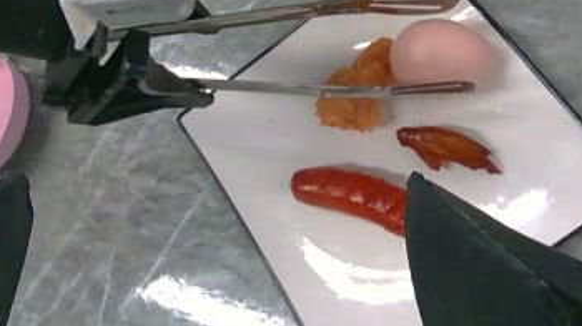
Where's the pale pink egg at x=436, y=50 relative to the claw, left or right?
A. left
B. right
B. right
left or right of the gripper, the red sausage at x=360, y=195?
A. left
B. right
B. right
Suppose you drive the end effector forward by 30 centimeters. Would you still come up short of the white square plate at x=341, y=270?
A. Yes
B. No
B. No
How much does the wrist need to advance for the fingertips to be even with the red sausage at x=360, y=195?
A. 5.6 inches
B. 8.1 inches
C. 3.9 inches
A. 5.6 inches
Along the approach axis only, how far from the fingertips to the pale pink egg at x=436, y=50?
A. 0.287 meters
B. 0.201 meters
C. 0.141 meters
B. 0.201 meters
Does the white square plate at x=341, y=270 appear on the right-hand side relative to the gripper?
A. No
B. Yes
B. Yes
